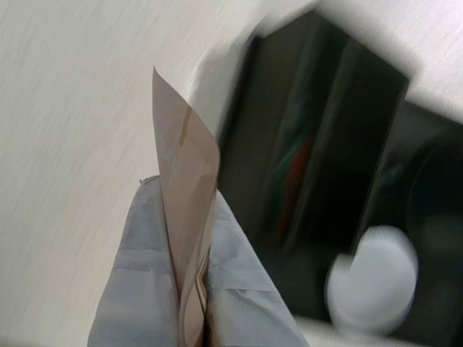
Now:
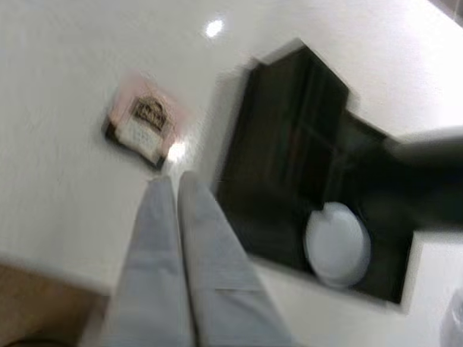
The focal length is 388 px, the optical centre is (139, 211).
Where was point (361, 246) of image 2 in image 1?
[408, 283]
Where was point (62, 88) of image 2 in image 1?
out of view
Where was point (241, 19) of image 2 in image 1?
out of view
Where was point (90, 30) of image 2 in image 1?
out of view
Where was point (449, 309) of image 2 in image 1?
out of view
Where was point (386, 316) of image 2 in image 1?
out of view
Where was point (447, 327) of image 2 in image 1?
out of view
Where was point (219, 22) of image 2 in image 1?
out of view
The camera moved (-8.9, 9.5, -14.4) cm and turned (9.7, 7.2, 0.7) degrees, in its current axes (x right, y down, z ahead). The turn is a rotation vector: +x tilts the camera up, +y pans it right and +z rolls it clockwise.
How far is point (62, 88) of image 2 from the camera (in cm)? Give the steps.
In image 1: out of view, so can't triangulate
Depth ≈ 43.2 cm
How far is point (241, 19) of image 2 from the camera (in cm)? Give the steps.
In image 1: out of view, so can't triangulate
Depth ≈ 53.3 cm
